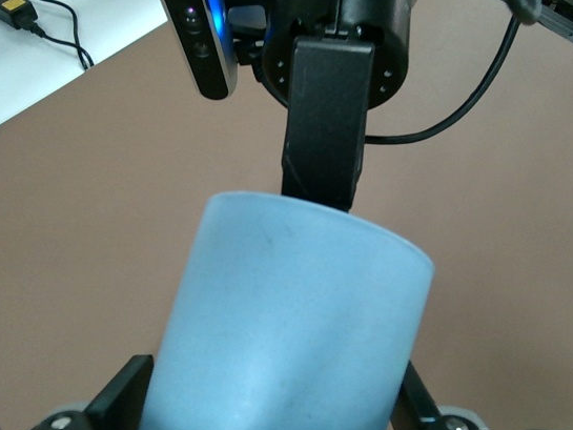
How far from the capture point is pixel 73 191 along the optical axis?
55.6 centimetres

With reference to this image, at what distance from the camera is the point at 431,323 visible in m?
0.53

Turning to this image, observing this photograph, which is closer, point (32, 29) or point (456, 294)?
point (456, 294)

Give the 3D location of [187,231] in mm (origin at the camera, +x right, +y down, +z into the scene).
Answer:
(-132, 23, 550)

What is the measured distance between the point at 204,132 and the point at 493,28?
0.67 m

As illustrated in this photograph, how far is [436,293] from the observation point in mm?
553

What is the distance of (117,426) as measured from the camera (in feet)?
0.39

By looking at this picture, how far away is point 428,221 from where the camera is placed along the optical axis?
608 millimetres

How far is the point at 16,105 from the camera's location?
612 mm

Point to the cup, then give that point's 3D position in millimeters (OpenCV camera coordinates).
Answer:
(293, 341), at (2, 33, 105)

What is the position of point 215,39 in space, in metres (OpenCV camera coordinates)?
(-0.036, -0.089, 0.209)

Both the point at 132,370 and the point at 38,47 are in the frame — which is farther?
the point at 38,47

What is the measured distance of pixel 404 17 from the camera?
0.590 ft

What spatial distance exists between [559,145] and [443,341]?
459 mm

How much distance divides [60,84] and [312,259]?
2.222 feet

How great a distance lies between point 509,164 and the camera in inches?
27.03

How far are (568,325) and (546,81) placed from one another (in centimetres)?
50.8

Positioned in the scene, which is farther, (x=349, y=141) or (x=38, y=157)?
(x=38, y=157)
